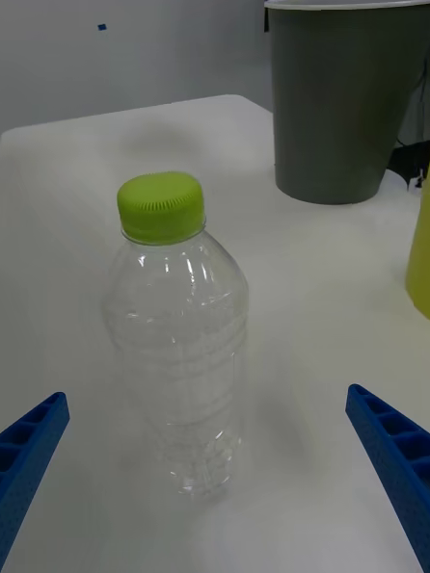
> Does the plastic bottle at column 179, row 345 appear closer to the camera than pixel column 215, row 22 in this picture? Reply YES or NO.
YES
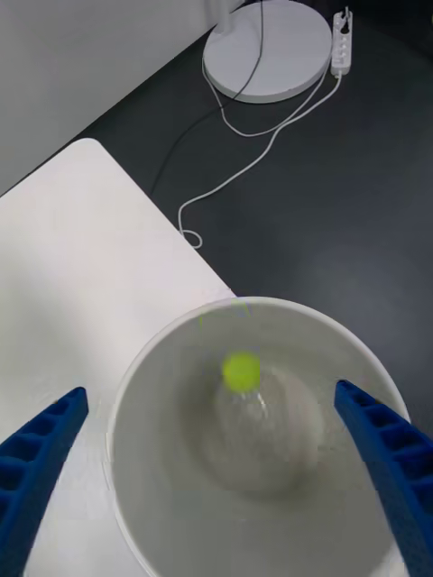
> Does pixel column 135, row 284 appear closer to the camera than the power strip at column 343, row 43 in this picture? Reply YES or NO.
YES
